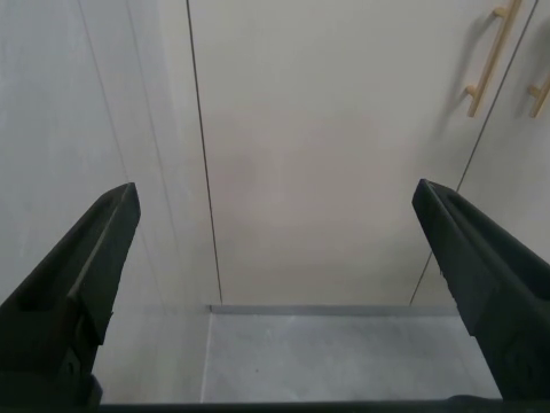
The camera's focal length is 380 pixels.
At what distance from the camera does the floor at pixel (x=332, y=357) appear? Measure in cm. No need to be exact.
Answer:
78 centimeters.
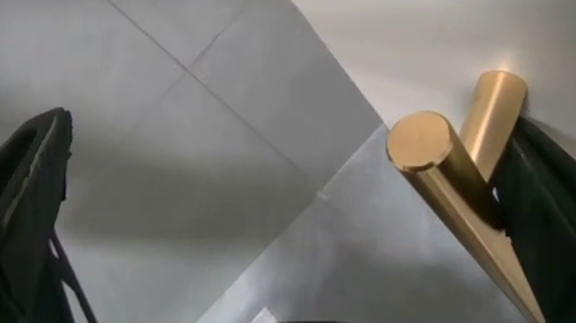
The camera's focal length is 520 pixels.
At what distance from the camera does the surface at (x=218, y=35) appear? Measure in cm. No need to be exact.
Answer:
60 centimeters.
